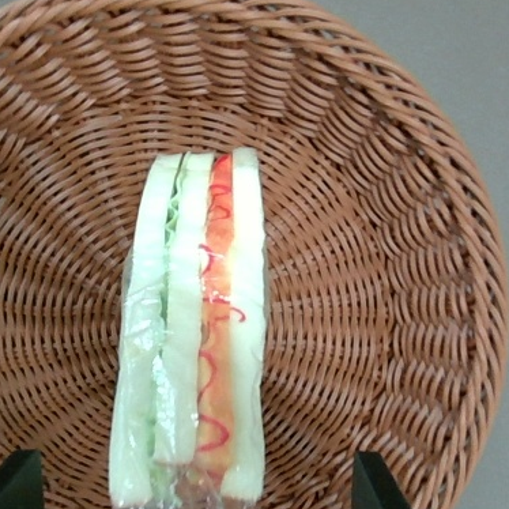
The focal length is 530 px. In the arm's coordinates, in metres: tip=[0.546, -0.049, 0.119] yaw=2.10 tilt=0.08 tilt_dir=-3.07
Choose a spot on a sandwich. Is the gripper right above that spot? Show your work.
Sandwich: at (193, 340)
Going straight down, the gripper lands at: (201, 460)
Error right in the picture ≈ -0.002 m
Error up in the picture ≈ 0.034 m
Picture right, in the arm's axes = (cos(yaw), sin(yaw)) = (cos(2.10), sin(2.10)) = (-0.505, 0.863)
Picture up, in the arm's axes = (-sin(yaw), cos(yaw)) = (-0.863, -0.505)
Move = error right · picture right + error up · picture up = -0.002 · (-0.505, 0.863) + 0.034 · (-0.863, -0.505) = (-0.028, -0.019) m
Goal = tip + move = (0.546, -0.049) + (-0.028, -0.019) = (0.518, -0.068) m
Distance to move = √((-0.028)² + (-0.019)²) = 0.034 m
Lined up (within 0.02 m)? 0.034 ≥ 0.02, so no
